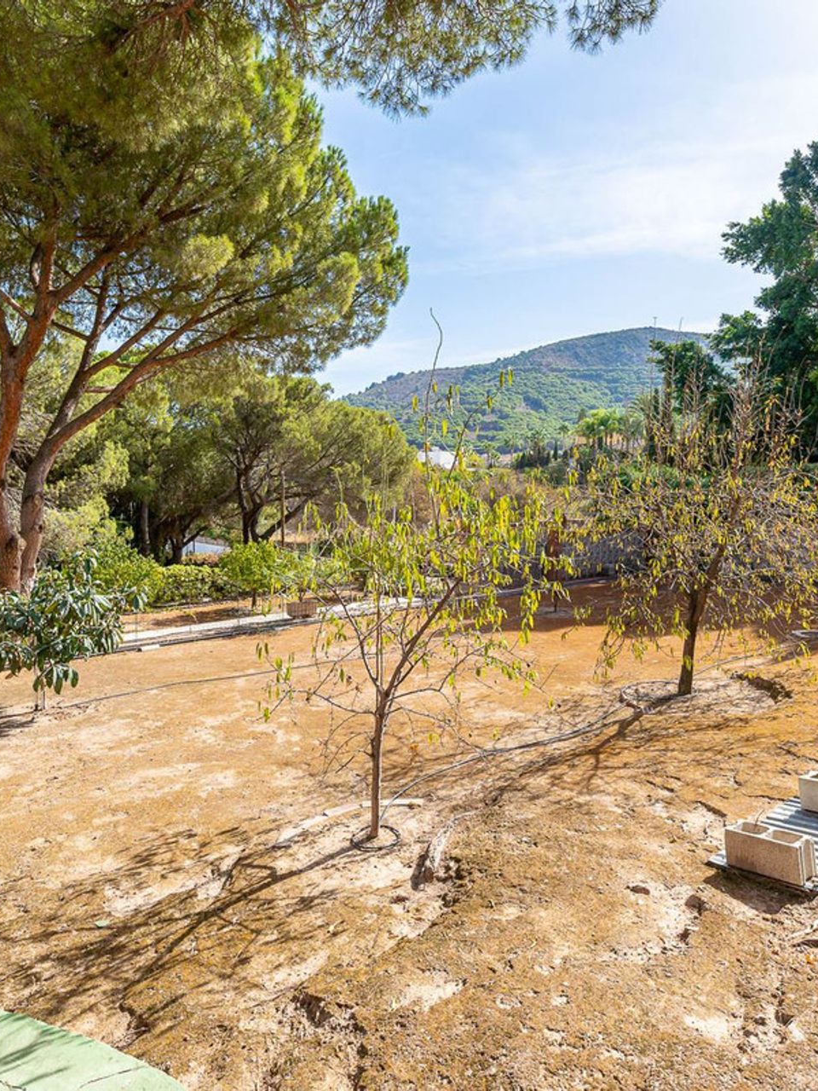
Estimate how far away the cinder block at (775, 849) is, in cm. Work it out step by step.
Endpoints: (723, 837), (816, 865)
True size ≈ 38.4 cm
Size in the image = sqrt((816 - 723)^2 + (865 - 837)^2) = 97 px
Focal length ≈ 680 px
Depth = focal length * true size / size in the image = 680 * 38.4 / 97 = 269.2 cm
